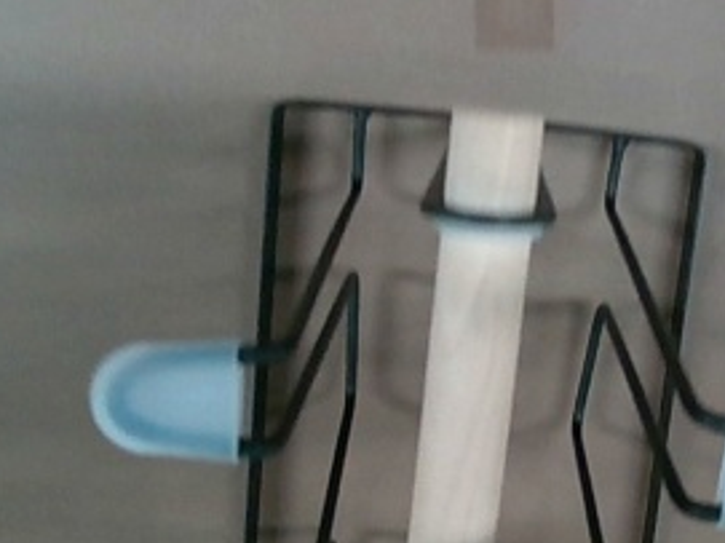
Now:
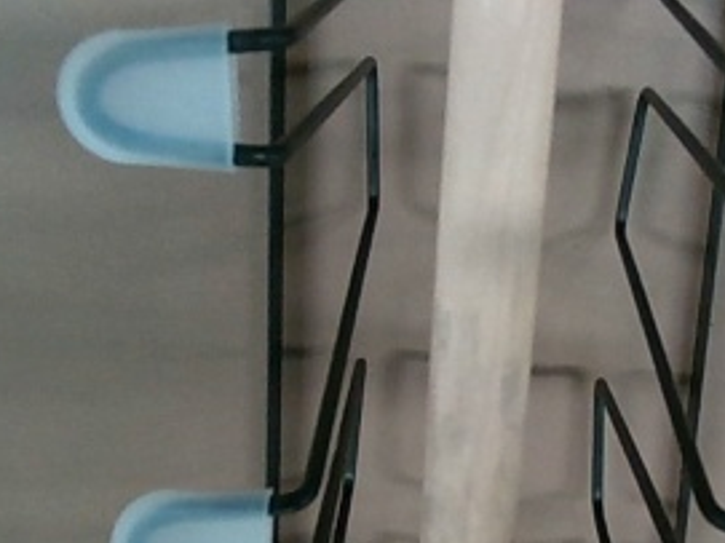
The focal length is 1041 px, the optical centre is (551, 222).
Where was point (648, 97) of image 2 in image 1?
[604, 316]
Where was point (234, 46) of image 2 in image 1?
[242, 358]
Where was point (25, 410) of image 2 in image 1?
out of view
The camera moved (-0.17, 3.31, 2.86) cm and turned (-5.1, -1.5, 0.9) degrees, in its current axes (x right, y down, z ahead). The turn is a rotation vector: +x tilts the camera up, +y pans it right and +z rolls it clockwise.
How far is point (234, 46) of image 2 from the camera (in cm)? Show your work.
In image 1: (242, 358)
Lens distortion: small
Without the rotation = (242, 358) rotated by (5.1, 1.5, -0.9) degrees = (275, 268)
Shift in y = 268 - 46 = 222 px
Pixels from centre = 268 - 222 = 46 px
Depth = (focal length · move down - pixels from centre · move ahead) / shift = (1041 · 3.31 - 46 · 2.86) / 222 = (3445.71 - 131.56) / 222 = 3314.15 / 222 = 14.9 cm
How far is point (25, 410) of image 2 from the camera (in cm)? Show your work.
In image 1: out of view, so can't triangulate
Estimated depth ≈ 31.9 cm
